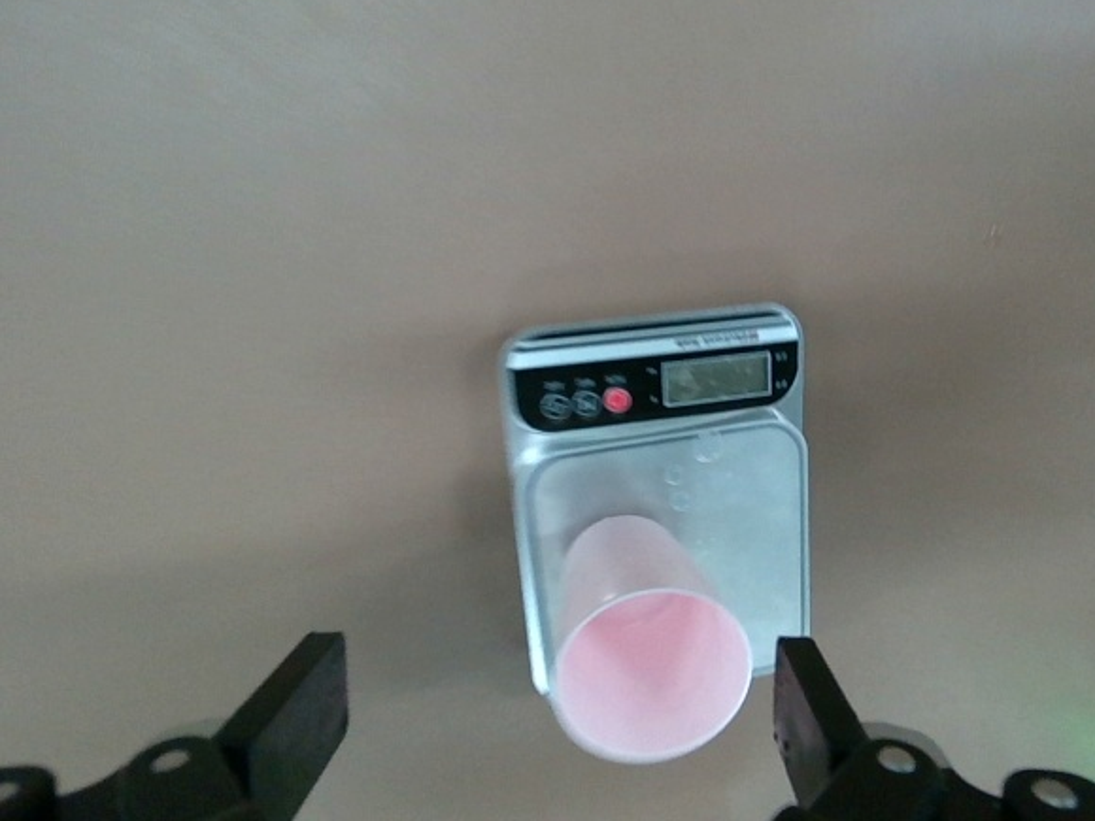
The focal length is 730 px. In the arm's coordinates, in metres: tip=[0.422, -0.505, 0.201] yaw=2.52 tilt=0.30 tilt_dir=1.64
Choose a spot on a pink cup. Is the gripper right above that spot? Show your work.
Pink cup: at (639, 716)
Where the gripper would land: (509, 392)
Gap right in the picture ≈ 0.040 m
Gap up in the picture ≈ -0.115 m
Picture right, in the arm's axes = (cos(yaw), sin(yaw)) = (cos(2.52), sin(2.52)) = (-0.813, 0.582)
Picture up, in the arm's axes = (-sin(yaw), cos(yaw)) = (-0.582, -0.813)
Move = gap right × picture right + gap up × picture up = 0.040 × (-0.813, 0.582) + (-0.115) × (-0.582, -0.813) = (0.034, 0.117) m
Goal = tip + move = (0.422, -0.505) + (0.034, 0.117) = (0.456, -0.388) m
Distance to move = √(0.034² + 0.117²) = 0.122 m
Lined up (within 0.02 m)? 0.122 ≥ 0.02, so no
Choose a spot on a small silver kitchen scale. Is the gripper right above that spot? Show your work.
Small silver kitchen scale: at (661, 416)
Where the gripper would land: (509, 392)
Gap right in the picture ≈ 0.070 m
Gap up in the picture ≈ -0.017 m
Picture right, in the arm's axes = (cos(yaw), sin(yaw)) = (cos(2.52), sin(2.52)) = (-0.813, 0.582)
Picture up, in the arm's axes = (-sin(yaw), cos(yaw)) = (-0.582, -0.813)
Move = gap right × picture right + gap up × picture up = 0.070 × (-0.813, 0.582) + (-0.017) × (-0.582, -0.813) = (-0.047, 0.055) m
Goal = tip + move = (0.422, -0.505) + (-0.047, 0.055) = (0.375, -0.450) m
Distance to move = √((-0.047)² + 0.055²) = 0.072 m
Lined up (within 0.02 m)? 0.072 ≥ 0.02, so no
